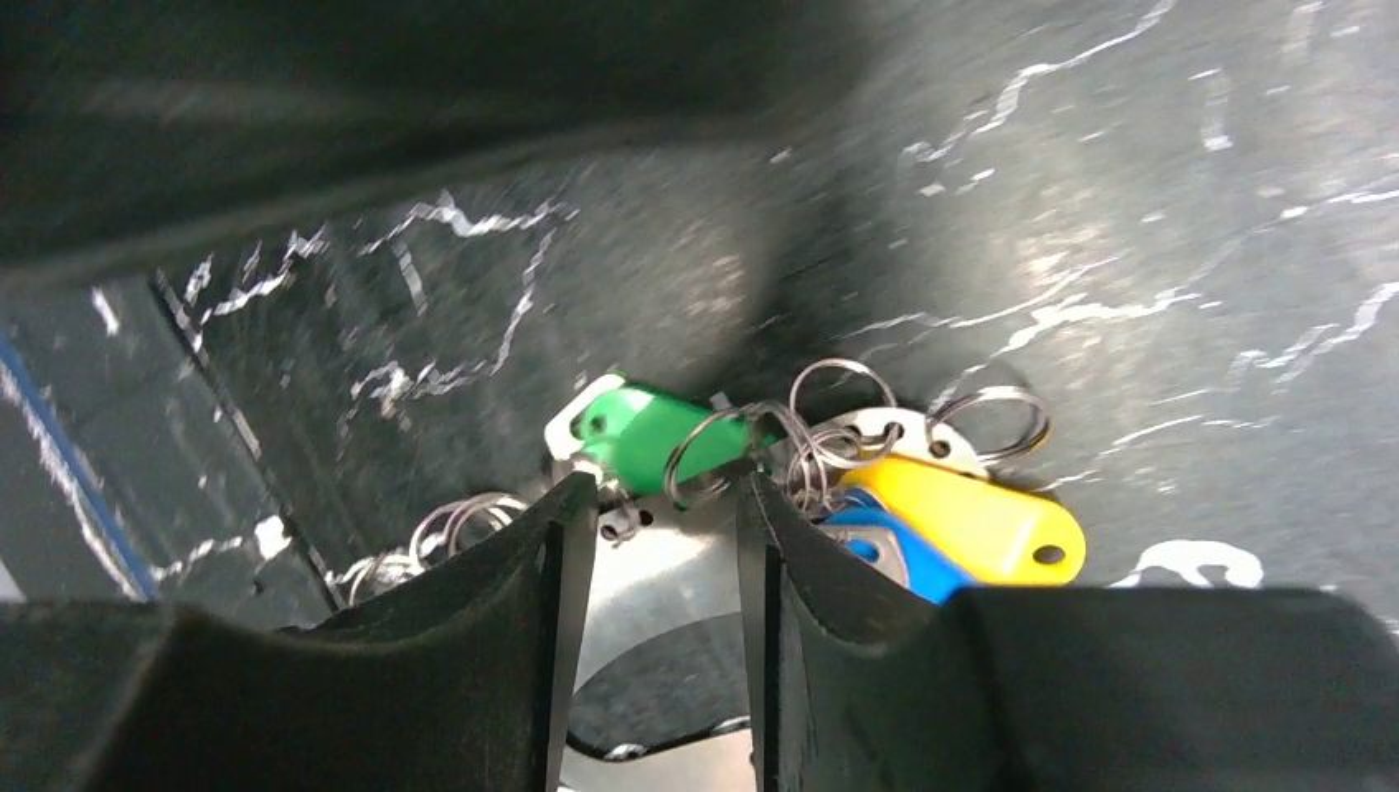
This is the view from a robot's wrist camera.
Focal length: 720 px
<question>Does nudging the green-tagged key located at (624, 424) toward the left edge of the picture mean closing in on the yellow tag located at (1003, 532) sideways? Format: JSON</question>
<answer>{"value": "no"}</answer>
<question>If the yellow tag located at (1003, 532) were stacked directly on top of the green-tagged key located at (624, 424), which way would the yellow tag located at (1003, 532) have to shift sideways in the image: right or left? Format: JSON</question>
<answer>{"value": "left"}</answer>
